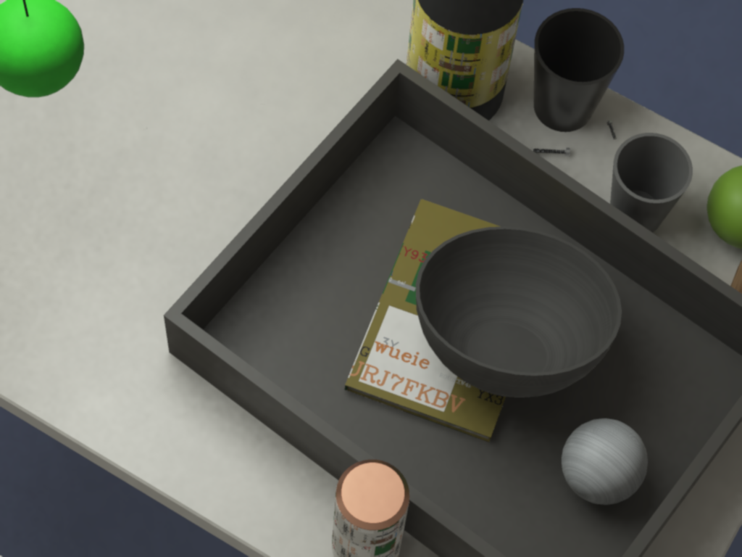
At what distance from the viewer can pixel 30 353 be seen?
1.500 m

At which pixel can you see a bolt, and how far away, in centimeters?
(553, 151), 159.4 centimeters

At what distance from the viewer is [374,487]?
1.324 meters

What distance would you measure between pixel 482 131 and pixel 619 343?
0.207 m

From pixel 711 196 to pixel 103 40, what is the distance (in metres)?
0.545

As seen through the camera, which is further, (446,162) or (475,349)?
(446,162)

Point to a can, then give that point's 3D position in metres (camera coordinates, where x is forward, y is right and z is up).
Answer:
(369, 510), at (1.316, -0.001, -0.165)

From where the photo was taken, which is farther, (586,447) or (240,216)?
(240,216)

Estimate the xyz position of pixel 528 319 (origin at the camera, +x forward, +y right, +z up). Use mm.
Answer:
(1510, 129, -33)

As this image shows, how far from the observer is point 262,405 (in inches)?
56.96

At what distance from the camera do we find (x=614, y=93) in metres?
1.627

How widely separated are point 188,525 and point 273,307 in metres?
0.638

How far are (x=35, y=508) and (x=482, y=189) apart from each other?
778mm

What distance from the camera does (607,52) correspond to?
1.563 m

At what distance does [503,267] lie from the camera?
151.3 cm

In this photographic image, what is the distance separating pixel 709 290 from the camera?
1475 mm

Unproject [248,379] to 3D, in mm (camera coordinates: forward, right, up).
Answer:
(1419, -94, -77)

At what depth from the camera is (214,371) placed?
1463mm
